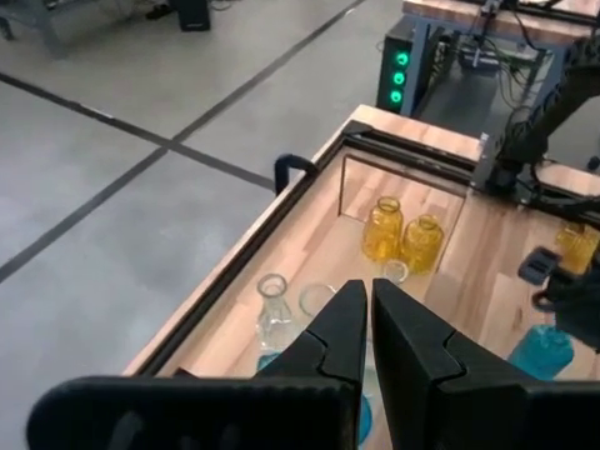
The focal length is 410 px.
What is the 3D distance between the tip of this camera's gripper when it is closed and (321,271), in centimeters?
56.4

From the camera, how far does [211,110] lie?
8.743 feet

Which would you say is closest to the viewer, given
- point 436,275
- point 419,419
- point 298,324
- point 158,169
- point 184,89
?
point 419,419

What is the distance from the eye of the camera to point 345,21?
11.970 ft

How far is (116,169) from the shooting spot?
7.417 feet

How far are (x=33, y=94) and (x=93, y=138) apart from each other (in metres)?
0.72

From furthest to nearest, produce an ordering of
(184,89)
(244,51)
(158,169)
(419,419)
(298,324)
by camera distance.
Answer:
(244,51), (184,89), (158,169), (298,324), (419,419)

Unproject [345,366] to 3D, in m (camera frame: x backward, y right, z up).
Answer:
(-0.061, 0.007, -0.022)

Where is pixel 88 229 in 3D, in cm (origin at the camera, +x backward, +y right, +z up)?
(-196.6, -98.0, -2.1)

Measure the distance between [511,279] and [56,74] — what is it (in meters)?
3.28

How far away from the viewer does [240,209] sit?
6.695 ft

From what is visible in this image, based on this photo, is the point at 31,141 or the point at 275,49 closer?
the point at 31,141

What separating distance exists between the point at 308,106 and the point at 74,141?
140.4 cm

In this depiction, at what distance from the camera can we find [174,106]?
2.69m

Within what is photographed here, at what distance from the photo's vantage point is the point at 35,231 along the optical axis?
195.8 centimetres

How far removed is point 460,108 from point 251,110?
4.278 ft

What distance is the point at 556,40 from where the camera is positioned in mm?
1428

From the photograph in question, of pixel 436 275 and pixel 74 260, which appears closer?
pixel 436 275

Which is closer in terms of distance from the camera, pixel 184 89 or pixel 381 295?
pixel 381 295

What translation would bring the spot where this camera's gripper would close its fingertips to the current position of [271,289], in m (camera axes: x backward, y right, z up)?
(-0.388, -0.053, -0.058)

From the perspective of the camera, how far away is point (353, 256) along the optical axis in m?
0.68

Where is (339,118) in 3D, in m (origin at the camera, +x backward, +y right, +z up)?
(-2.583, 0.256, 0.683)

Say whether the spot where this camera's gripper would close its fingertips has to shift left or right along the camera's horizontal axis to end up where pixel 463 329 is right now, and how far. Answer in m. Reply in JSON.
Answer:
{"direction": "right", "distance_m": 0.244}

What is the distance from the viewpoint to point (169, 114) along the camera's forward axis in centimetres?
263.1

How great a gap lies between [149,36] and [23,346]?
2.69 meters

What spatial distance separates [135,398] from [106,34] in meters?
4.01

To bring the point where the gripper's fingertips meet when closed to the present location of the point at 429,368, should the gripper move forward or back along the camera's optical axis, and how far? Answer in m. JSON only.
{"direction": "back", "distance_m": 0.048}
